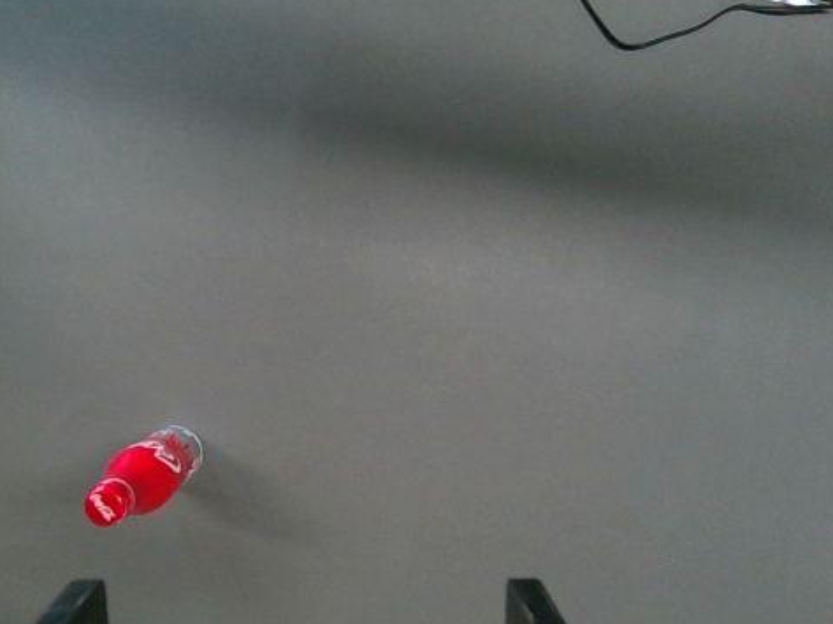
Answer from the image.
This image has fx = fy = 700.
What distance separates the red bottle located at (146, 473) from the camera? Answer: About 54.1 cm from the camera.
